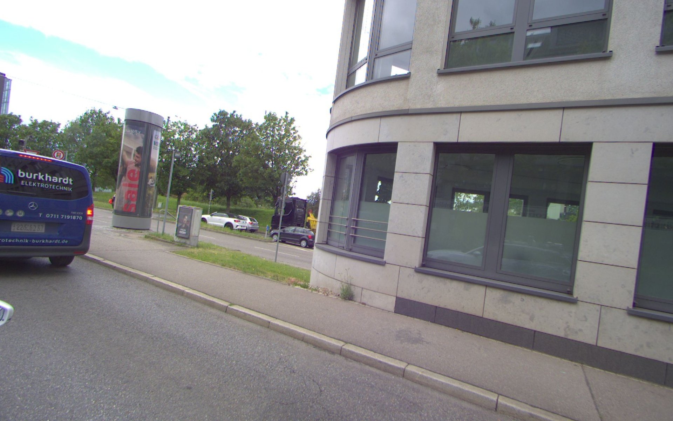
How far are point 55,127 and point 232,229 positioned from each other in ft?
134

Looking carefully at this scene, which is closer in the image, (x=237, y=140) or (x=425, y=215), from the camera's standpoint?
(x=425, y=215)

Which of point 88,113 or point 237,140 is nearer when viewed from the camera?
point 237,140

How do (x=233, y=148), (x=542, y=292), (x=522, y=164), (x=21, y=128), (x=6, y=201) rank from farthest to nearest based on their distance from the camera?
(x=21, y=128) → (x=233, y=148) → (x=522, y=164) → (x=6, y=201) → (x=542, y=292)

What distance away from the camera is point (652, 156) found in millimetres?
4194

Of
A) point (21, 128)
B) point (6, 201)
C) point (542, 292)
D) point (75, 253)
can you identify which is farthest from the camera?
point (21, 128)

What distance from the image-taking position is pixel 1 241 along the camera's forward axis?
5.08 m

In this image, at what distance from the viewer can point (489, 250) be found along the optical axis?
527 cm

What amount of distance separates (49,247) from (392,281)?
5.59 meters

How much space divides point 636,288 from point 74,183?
8359mm

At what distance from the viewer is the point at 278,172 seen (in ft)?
104

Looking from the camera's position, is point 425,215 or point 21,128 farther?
point 21,128

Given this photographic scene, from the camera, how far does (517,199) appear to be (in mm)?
5124

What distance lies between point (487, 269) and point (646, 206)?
6.67 feet

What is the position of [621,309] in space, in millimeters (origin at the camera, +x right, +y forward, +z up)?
(3504, 4268, -1063)

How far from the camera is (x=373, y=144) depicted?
6.39 metres

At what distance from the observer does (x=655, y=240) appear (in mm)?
4320

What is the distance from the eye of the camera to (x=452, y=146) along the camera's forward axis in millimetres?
5601

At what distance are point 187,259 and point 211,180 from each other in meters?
36.8

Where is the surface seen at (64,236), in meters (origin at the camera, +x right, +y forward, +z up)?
(-4.53, 5.73, -0.26)

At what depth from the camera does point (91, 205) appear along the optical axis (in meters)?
6.01

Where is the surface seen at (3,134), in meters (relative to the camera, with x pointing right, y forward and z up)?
(-46.41, 48.00, 11.46)

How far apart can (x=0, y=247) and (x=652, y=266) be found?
8.88 m
